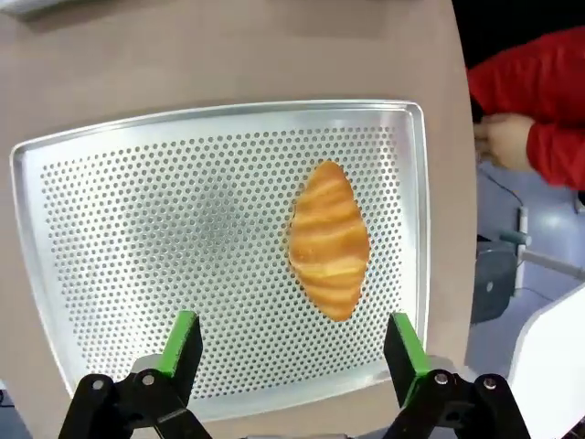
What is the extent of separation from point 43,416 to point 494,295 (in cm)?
125.5

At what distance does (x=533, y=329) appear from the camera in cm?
43.6

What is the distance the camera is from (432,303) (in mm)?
361

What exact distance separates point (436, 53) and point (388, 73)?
7.5cm

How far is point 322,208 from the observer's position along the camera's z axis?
27.2cm

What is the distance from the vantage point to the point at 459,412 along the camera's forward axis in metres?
0.080

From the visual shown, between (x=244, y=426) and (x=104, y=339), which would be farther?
(x=244, y=426)

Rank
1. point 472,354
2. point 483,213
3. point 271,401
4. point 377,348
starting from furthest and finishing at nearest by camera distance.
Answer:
1. point 472,354
2. point 483,213
3. point 377,348
4. point 271,401

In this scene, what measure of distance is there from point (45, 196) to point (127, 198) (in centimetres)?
8.5

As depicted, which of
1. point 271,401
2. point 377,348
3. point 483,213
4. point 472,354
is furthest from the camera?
point 472,354

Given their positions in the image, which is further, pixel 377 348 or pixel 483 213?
pixel 483 213

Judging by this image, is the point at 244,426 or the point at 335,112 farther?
the point at 244,426

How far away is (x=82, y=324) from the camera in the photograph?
27.0 cm

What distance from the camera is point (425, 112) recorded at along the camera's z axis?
0.322 metres

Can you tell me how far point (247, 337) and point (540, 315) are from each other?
485 mm

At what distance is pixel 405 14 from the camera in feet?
0.984

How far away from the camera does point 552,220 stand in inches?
63.26

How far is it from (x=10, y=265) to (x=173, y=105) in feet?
0.760

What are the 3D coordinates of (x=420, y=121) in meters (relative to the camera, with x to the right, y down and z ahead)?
(0.129, -0.107, 0.311)

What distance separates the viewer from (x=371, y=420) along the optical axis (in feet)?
1.217

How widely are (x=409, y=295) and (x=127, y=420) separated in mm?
324

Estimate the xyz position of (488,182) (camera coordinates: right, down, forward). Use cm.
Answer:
(96.2, -21.5, 143.3)

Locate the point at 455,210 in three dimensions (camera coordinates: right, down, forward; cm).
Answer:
(18.6, -1.7, 34.9)
